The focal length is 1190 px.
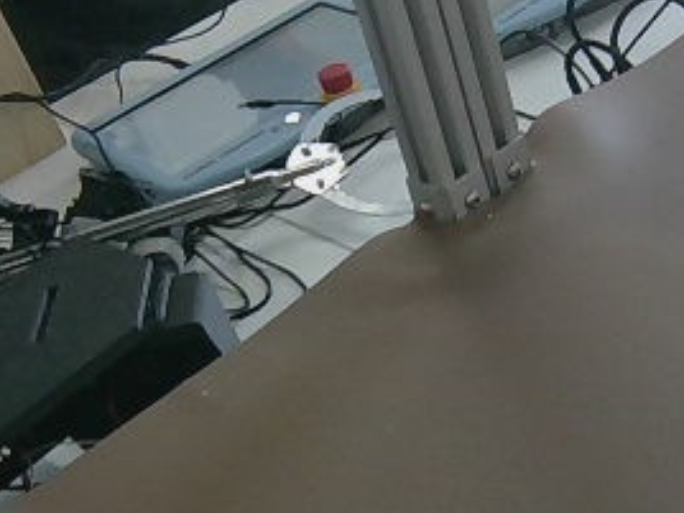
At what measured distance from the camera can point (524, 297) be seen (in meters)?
0.61

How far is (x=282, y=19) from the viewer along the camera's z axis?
115.3 cm

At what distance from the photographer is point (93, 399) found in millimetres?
627

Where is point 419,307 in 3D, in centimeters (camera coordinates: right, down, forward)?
(4.2, 2.7, 63.5)

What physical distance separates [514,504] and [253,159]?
48.2cm

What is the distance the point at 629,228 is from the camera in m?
0.65

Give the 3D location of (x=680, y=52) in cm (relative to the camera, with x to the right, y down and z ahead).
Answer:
(23.1, -13.9, 81.0)

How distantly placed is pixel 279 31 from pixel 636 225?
56.9 cm

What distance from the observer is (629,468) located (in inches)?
19.17

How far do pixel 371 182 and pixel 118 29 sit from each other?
2.229 ft

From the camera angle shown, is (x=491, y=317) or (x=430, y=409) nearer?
(x=430, y=409)

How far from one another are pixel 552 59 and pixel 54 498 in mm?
607

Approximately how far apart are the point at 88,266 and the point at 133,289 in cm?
5.6

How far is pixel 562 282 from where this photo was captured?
619 mm

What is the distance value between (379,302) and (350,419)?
0.319 feet

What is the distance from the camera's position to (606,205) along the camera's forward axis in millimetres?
672

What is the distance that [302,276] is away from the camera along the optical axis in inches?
32.10

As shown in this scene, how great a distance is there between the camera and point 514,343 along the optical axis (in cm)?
58.6

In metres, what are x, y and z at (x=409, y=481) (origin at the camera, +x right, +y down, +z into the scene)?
(0.030, 0.100, 0.521)
